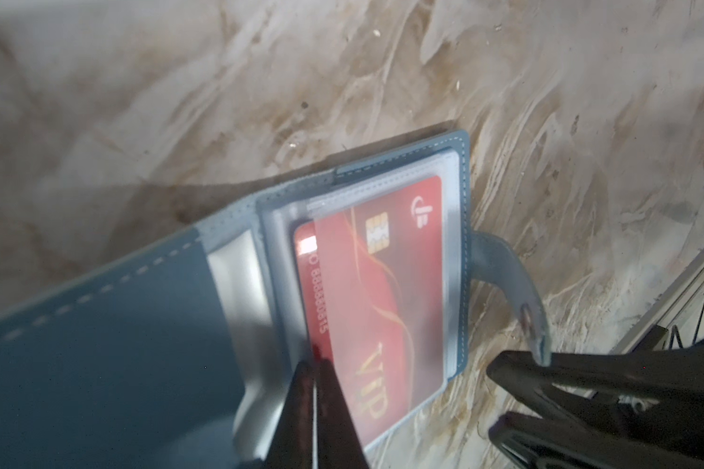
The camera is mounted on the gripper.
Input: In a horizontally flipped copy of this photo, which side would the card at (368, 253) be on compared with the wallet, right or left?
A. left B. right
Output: A.
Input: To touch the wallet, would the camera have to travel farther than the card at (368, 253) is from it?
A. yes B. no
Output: B.
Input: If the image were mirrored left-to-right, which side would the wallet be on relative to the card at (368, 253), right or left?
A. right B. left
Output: A.
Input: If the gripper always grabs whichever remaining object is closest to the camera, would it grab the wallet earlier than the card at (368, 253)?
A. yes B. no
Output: A.
